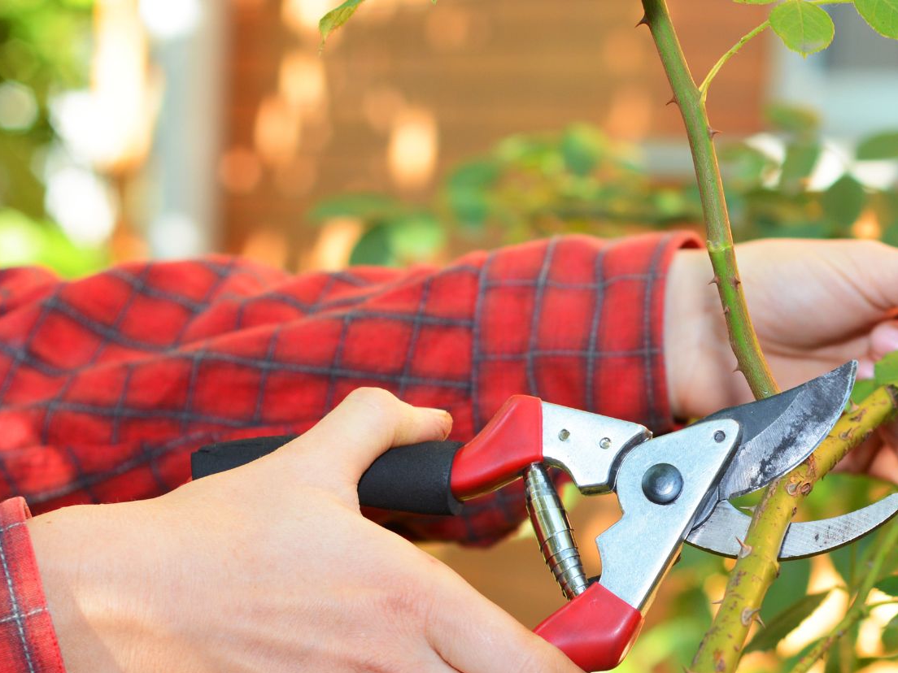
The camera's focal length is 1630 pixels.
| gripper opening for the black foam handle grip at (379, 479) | 0.016 m |
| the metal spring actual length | 0.039 m |
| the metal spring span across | 0.010 m |
